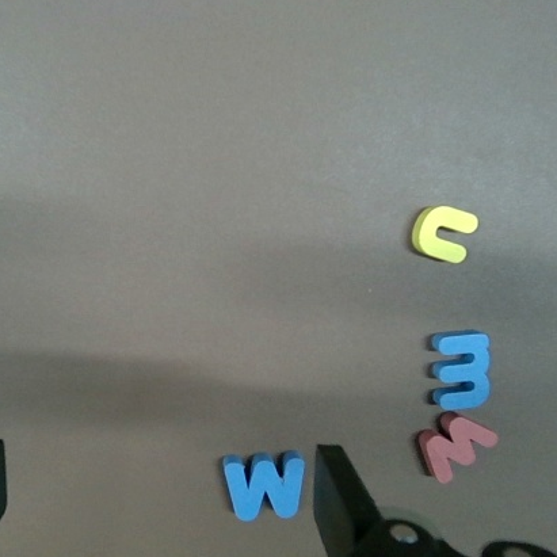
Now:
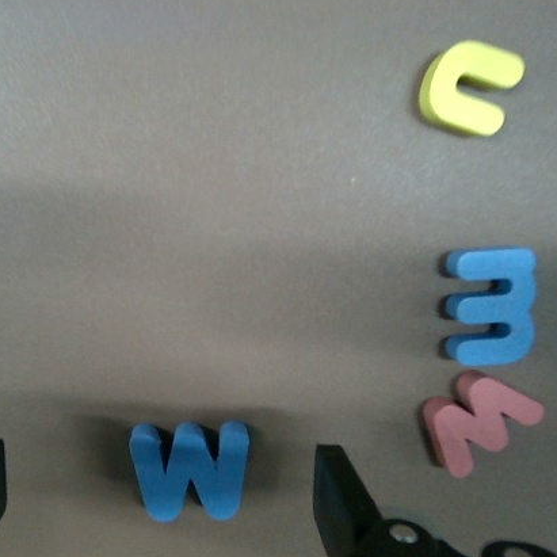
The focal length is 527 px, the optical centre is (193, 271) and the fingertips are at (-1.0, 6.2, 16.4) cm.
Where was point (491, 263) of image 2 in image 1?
[461, 343]
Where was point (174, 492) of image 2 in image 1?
[253, 502]
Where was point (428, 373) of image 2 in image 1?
[421, 414]
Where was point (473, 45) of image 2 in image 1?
[446, 208]
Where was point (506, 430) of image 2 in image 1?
[473, 451]
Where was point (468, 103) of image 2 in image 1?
[443, 244]
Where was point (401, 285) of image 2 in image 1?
[401, 355]
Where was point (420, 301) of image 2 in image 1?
[414, 366]
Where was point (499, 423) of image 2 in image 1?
[469, 446]
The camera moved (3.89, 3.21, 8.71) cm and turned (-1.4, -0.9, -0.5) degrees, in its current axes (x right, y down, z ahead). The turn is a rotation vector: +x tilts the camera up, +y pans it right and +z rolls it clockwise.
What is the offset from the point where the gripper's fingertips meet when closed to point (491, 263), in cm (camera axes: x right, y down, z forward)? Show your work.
In image 1: (461, 343)
Lens distortion: small
Corrected for the turn = (461, 343) rotated by (1.4, 0.9, 0.5) degrees = (470, 333)
Disparity in y = 333 - 263 = 70 px
Pixels from centre = 333 - 271 = 62 px
Depth = (focal length × move down - pixels from centre × move ahead) / disparity = (527 × 3.21 - 62 × 8.71) / 70 = (1691.67 - 540.02) / 70 = 1151.65 / 70 = 16.5 cm
Right of the camera = (x - centre x) × depth / focal length = (491 - 193) × 16.5 / 527 = 9.3 cm
Down from the camera = (y - centre y) × depth / focal length = (263 - 271) × 16.5 / 527 = -0.3 cm
Offset = (right, down, depth) - fingertips = (9.3, -0.3, 16.5) - (-1.0, 6.2, 16.4) = (10.3, -6.5, 0.1) cm
Is that point where the fingertips would close? no
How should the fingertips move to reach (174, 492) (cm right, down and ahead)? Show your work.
In image 1: (253, 502)
Lens distortion: small
Corrected for the turn = (253, 502) rotated by (1.4, 0.9, 0.5) degrees = (259, 488)
Disparity in x = 259 - 174 = 85 px
Pixels from centre = 259 - 193 = 66 px
Depth = (focal length × move right - pixels from centre × move ahead) / disparity = (527 × 3.89 - 66 × 8.71) / 85 = (2050.03 - 574.86) / 85 = 1475.17 / 85 = 17.4 cm
Right of the camera = (x - centre x) × depth / focal length = (174 - 193) × 17.4 / 527 = -0.6 cm
Down from the camera = (y - centre y) × depth / focal length = (492 - 271) × 17.4 / 527 = 7.3 cm
Offset = (right, down, depth) - fingertips = (-0.6, 7.3, 17.4) - (-1.0, 6.2, 16.4) = (0.4, 1.1, 1.0) cm
Is that point where the fingertips would close? maybe
